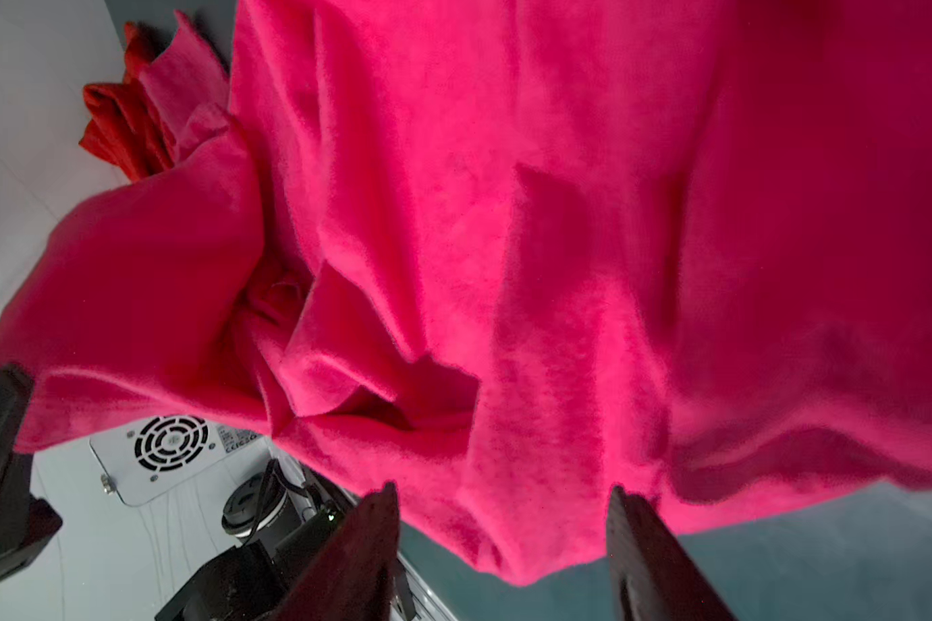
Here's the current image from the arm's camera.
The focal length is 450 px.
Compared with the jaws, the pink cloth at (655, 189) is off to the right.
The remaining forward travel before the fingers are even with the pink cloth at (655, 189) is 0.017 m.
